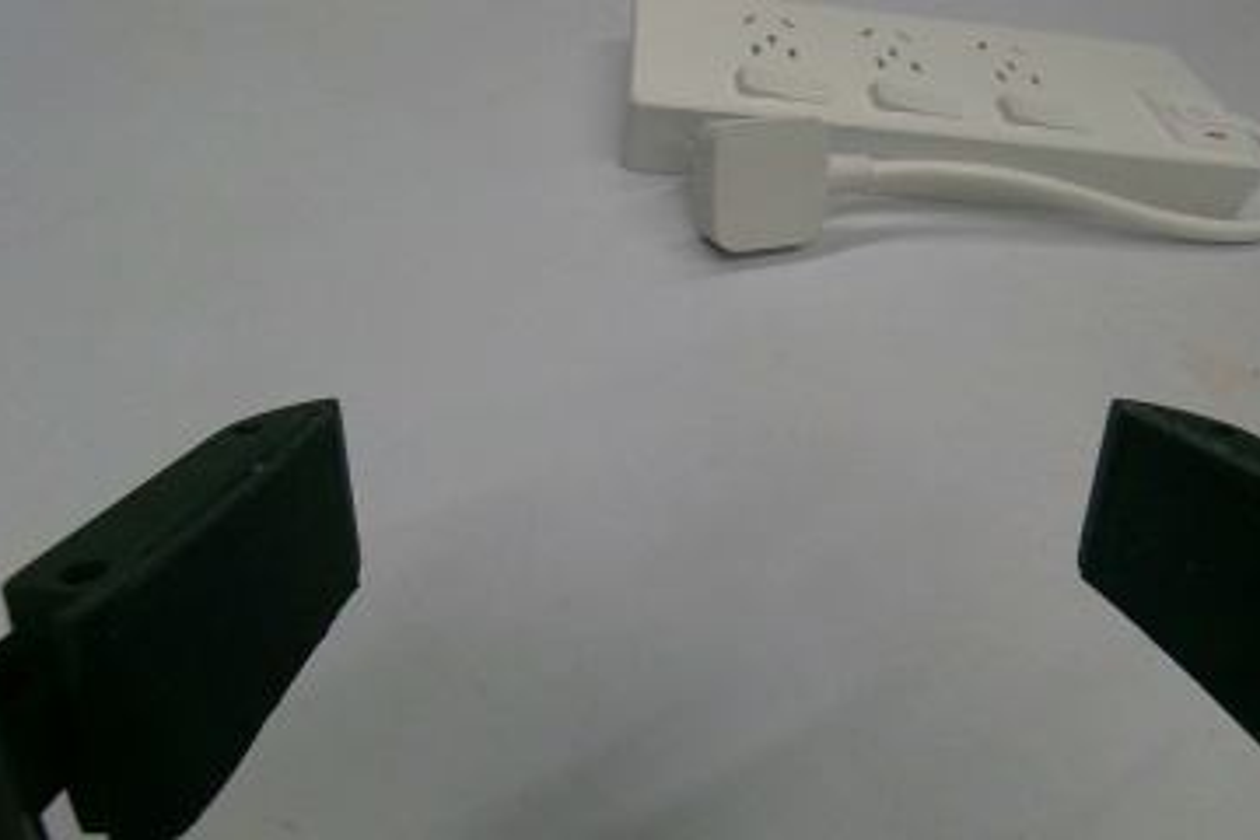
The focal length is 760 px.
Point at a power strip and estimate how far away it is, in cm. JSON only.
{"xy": [1086, 113], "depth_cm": 25.3}
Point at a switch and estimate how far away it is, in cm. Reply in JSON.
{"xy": [764, 82], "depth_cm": 24.1}
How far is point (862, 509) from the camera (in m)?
0.170
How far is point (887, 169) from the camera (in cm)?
22.8
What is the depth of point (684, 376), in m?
0.188
